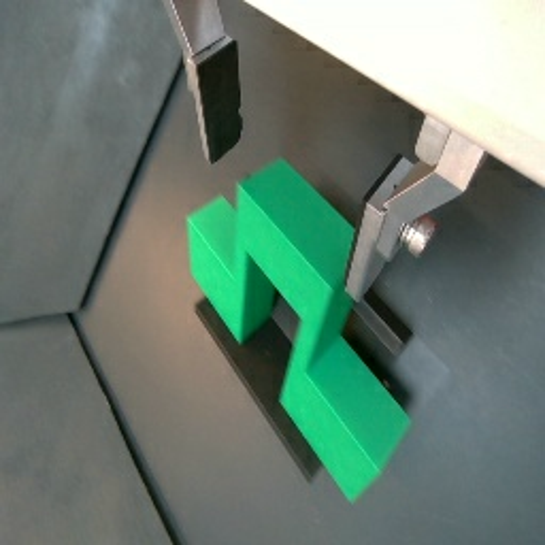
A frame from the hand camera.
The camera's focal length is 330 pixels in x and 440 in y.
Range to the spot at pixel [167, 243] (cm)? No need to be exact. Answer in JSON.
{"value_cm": 31}
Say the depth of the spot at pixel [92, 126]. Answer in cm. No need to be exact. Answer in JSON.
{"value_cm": 31}
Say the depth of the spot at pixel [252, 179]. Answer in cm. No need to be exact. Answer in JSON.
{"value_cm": 16}
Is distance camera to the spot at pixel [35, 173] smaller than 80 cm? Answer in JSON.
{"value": true}
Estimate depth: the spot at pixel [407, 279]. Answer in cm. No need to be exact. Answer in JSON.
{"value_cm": 21}
